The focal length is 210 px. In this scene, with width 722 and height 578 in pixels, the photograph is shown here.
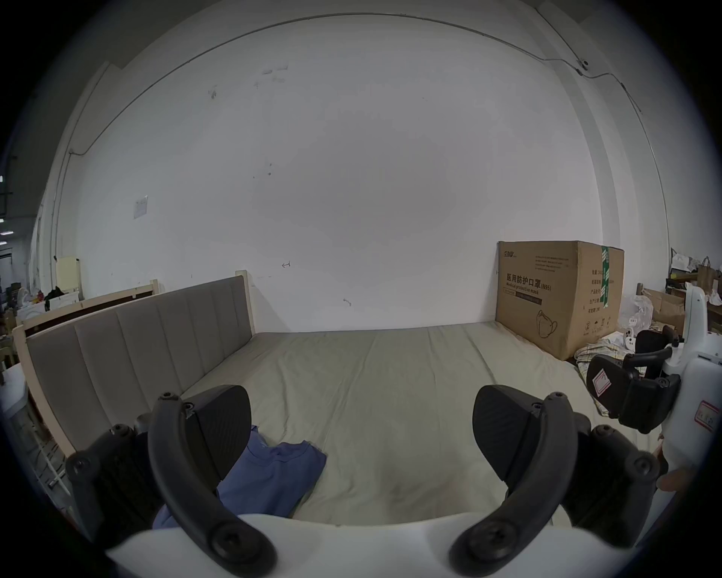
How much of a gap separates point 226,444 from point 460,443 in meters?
0.510

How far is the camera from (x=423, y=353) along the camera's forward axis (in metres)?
0.855

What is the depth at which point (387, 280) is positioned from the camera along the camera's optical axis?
1.147 metres

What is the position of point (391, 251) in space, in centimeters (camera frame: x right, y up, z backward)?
(15.9, 20.3, -112.1)

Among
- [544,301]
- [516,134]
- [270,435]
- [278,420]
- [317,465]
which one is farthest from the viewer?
[516,134]

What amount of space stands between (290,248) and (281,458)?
991 mm

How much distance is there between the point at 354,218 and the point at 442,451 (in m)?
1.054

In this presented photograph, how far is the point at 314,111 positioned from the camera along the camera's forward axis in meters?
0.963

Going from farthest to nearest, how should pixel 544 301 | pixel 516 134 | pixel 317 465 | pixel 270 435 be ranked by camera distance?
pixel 516 134 > pixel 544 301 > pixel 270 435 > pixel 317 465

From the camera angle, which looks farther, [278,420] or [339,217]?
[339,217]

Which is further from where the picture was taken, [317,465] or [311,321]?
[311,321]

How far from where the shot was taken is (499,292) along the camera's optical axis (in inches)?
44.87

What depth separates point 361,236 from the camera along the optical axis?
110.7 centimetres

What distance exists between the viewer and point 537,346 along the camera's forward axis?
2.513ft

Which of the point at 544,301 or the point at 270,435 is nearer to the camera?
the point at 270,435

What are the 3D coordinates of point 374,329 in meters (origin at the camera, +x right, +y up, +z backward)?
(0.073, -0.221, -1.193)

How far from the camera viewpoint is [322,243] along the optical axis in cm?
111.2

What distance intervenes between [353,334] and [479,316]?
774 millimetres

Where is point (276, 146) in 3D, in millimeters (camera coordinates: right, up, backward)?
(-493, 840, -1005)

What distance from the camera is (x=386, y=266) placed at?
1135 mm

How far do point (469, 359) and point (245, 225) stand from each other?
4.334 ft

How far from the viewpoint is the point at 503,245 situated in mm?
1069

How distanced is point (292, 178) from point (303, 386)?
103.9 centimetres
